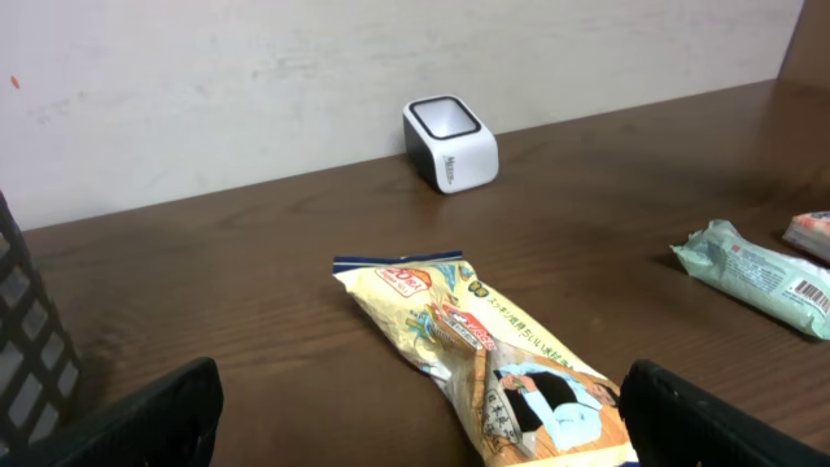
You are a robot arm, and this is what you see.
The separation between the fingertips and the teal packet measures 333 millimetres.
